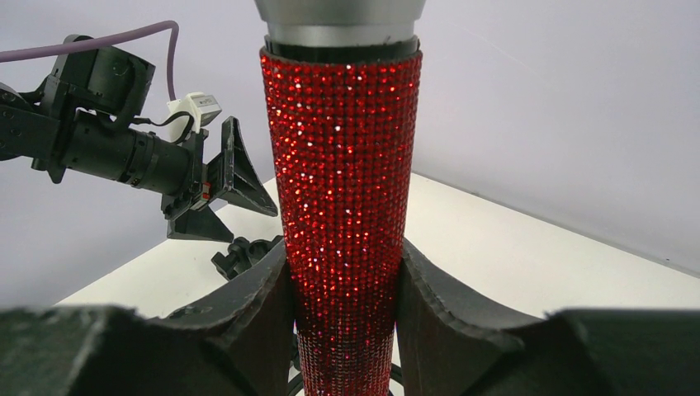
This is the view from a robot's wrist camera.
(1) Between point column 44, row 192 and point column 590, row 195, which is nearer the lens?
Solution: Point column 590, row 195
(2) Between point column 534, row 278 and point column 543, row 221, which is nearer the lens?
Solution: Point column 534, row 278
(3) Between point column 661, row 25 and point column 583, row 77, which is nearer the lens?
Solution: Point column 661, row 25
